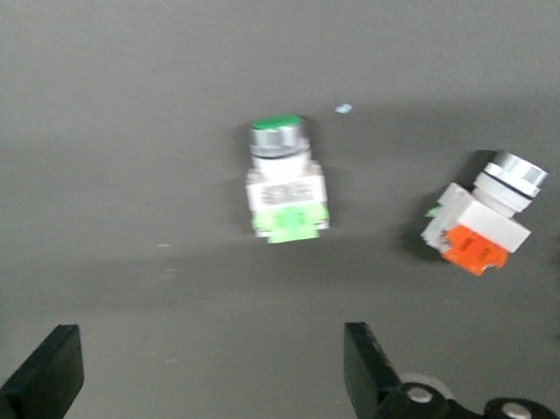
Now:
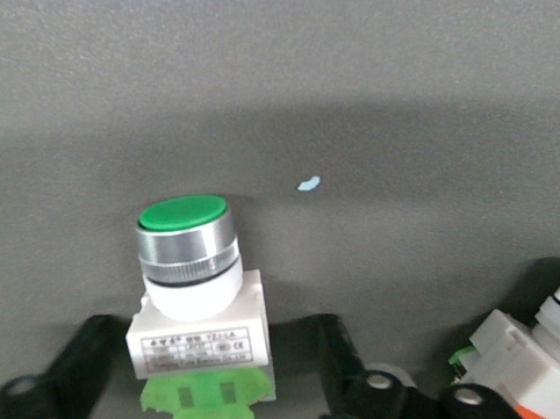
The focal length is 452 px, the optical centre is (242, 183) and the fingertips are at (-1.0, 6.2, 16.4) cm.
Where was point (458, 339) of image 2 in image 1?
[430, 202]
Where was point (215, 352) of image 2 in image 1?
[295, 194]
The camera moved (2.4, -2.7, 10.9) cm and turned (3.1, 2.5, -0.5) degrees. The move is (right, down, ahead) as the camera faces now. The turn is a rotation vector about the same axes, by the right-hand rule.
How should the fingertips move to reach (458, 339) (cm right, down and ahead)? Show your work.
In image 1: (430, 202)
Lens distortion: small
With the camera's turn undone = (430, 202) rotated by (-3.1, -2.5, 0.5) degrees = (408, 228)
Shift in y = 228 - 339 = -111 px
Pixels from centre = 228 - 183 = 45 px
Depth = (focal length * move down - pixels from centre * move ahead) / shift = (452 * (-2.7) - 45 * 10.9) / (-111) = (-1220.4 - 490.5) / (-111) = -1710.9 / (-111) = 15.4 cm
Right of the camera = (x - centre x) * depth / focal length = (458 - 242) * 15.4 / 452 = 7.4 cm
Down from the camera = (y - centre y) * depth / focal length = (339 - 183) * 15.4 / 452 = 5.3 cm
Offset = (right, down, depth) - fingertips = (7.4, 5.3, 15.4) - (-1.0, 6.2, 16.4) = (8.4, -0.9, -1.0) cm
Between the fingers? no
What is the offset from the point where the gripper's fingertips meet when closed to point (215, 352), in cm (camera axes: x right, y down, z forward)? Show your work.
In image 1: (295, 194)
Lens distortion: small
With the camera's turn undone = (295, 194) rotated by (-3.1, -2.5, 0.5) degrees = (275, 219)
Shift in y = 219 - 352 = -133 px
Pixels from centre = 219 - 183 = 36 px
Depth = (focal length * move down - pixels from centre * move ahead) / shift = (452 * (-2.7) - 36 * 10.9) / (-133) = (-1220.4 - 392.4) / (-133) = -1612.8 / (-133) = 12.1 cm
Right of the camera = (x - centre x) * depth / focal length = (215 - 242) * 12.1 / 452 = -0.7 cm
Down from the camera = (y - centre y) * depth / focal length = (352 - 183) * 12.1 / 452 = 4.5 cm
Offset = (right, down, depth) - fingertips = (-0.7, 4.5, 12.1) - (-1.0, 6.2, 16.4) = (0.3, -1.7, -4.3) cm
Between the fingers? no
